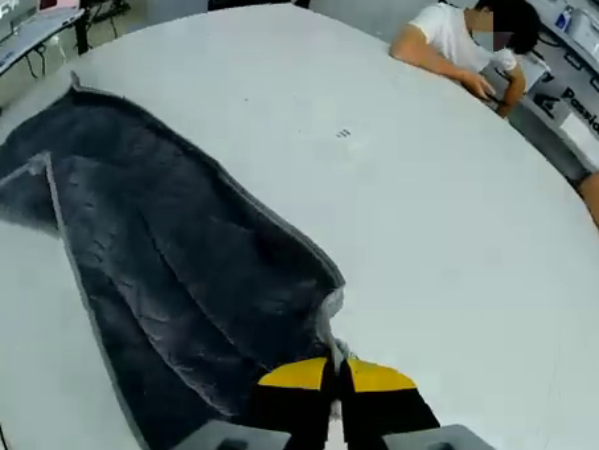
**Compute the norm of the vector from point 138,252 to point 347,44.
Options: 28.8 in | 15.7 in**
28.8 in

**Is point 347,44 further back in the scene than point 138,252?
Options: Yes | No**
Yes

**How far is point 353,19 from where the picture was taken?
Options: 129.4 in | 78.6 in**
78.6 in

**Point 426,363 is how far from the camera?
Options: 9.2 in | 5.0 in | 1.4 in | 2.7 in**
9.2 in

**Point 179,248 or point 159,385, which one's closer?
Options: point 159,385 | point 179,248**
point 159,385

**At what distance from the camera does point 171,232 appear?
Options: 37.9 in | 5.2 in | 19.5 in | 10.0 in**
10.0 in

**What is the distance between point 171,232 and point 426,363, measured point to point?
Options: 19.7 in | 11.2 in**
11.2 in

